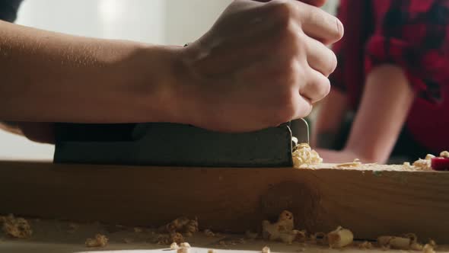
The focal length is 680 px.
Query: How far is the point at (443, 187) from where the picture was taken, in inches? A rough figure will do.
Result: 20
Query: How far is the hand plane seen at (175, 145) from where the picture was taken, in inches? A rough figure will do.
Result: 21
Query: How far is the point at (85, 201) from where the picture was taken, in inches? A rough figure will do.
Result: 22
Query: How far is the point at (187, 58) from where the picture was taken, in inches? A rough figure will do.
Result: 20
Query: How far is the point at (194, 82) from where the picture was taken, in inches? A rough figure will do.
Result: 20
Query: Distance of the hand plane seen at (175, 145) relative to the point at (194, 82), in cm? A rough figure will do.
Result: 6
